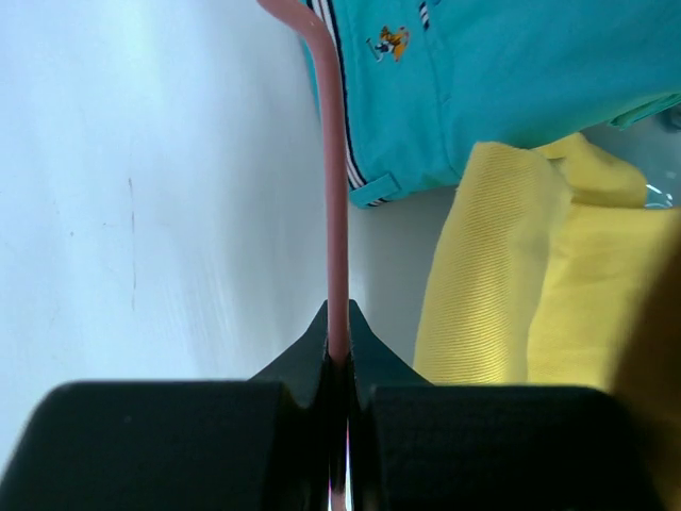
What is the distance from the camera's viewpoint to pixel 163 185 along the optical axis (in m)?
0.316

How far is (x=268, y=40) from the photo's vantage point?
32.1 centimetres

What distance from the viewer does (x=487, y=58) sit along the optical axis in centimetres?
21.7

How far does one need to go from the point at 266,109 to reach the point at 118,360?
22.2 centimetres

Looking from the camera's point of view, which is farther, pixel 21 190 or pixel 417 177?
pixel 21 190

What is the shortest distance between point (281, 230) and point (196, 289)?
0.258 ft

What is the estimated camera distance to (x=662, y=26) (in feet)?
0.523

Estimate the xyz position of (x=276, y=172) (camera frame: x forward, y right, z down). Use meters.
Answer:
(0.323, -0.052, -0.061)

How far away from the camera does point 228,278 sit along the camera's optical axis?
1.051 ft

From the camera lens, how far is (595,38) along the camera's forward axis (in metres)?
0.176

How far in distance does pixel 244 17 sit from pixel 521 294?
0.939ft

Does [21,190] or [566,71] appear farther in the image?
[21,190]

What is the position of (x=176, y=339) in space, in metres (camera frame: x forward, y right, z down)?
(0.317, -0.128, 0.066)

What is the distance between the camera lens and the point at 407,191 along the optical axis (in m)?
0.250

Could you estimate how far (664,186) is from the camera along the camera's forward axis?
314 mm

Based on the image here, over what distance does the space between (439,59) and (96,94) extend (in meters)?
0.252

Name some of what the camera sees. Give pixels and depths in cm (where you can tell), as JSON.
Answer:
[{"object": "yellow trousers", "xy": [511, 277], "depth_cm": 17.6}, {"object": "pink hanger", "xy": [334, 212]}, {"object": "teal trousers", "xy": [511, 75], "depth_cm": 20.8}]
